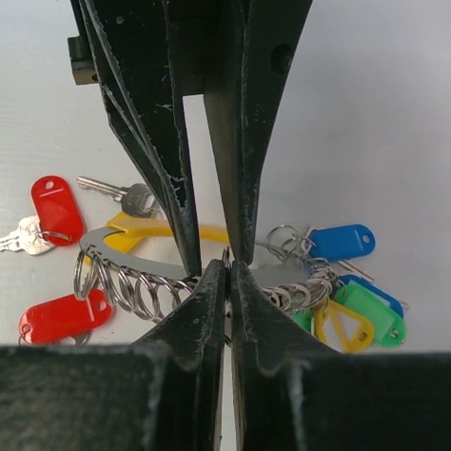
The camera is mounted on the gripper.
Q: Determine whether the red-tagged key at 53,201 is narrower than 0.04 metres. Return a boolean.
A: true
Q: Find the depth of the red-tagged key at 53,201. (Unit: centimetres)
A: 24.7 centimetres
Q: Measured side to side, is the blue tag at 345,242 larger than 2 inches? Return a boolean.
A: false
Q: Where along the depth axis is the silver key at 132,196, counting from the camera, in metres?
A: 0.258 metres
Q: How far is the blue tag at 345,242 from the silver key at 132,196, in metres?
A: 0.136 metres
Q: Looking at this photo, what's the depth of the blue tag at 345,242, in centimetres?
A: 25.4 centimetres
